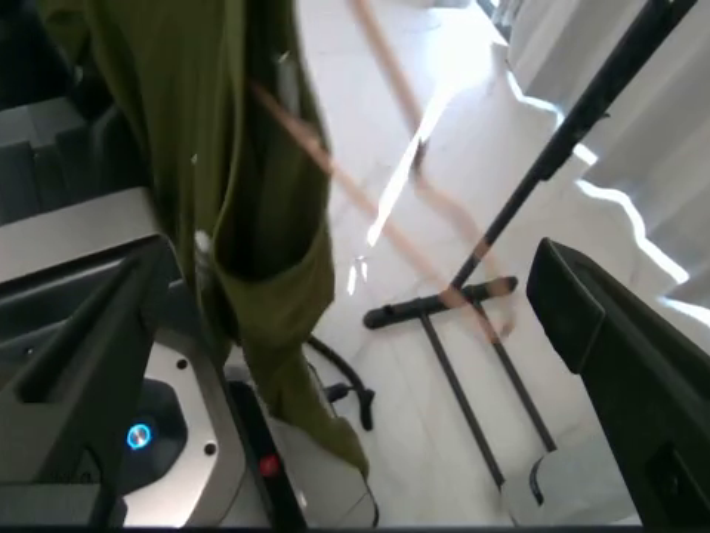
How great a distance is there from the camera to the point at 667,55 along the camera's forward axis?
125.1 centimetres

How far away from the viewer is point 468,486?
0.986 m

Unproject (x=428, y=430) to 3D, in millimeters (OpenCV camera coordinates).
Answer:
(154, 347, 1029)

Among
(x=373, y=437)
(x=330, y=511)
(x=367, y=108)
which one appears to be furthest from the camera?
(x=367, y=108)

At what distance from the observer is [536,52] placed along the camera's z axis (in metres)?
1.586

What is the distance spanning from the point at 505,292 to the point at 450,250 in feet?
0.564

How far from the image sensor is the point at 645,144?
4.467 feet

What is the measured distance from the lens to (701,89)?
121.3 cm

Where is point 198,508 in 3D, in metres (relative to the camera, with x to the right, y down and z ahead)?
(-0.095, 0.148, 0.283)

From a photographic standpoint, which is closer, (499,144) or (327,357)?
(327,357)

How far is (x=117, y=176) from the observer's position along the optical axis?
37.9 cm

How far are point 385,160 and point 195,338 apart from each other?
1.137m

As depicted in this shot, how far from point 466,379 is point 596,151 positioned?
2.840ft

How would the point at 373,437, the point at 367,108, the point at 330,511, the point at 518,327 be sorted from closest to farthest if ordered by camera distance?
the point at 330,511
the point at 373,437
the point at 518,327
the point at 367,108

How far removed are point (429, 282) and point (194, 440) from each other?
0.967 meters

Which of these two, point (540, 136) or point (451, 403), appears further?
point (540, 136)

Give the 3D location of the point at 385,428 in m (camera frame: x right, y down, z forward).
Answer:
(0.062, 0.341, 1.013)

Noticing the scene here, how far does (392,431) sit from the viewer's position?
1013mm

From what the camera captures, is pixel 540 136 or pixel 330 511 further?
pixel 540 136

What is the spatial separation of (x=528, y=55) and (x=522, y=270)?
2.601 ft

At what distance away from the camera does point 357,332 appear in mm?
1111

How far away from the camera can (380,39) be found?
169.7cm

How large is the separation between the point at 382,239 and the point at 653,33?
2.466ft
